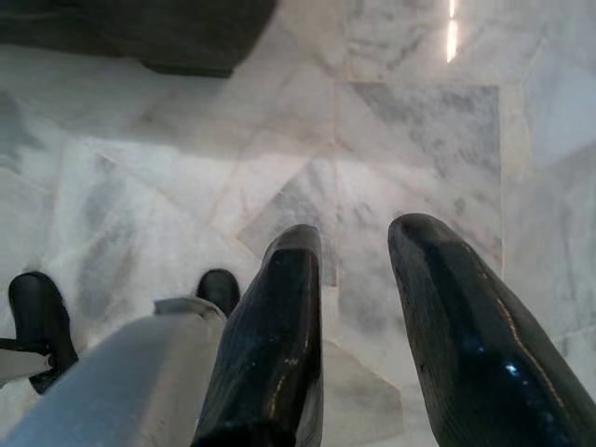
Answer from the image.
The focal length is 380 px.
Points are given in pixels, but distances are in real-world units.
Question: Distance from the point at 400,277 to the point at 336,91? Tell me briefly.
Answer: Roughly 606 millimetres.

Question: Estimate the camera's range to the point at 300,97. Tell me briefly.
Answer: The point at 300,97 sits about 640 millimetres away.

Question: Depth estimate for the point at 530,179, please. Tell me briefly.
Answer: I'd say 696 millimetres.

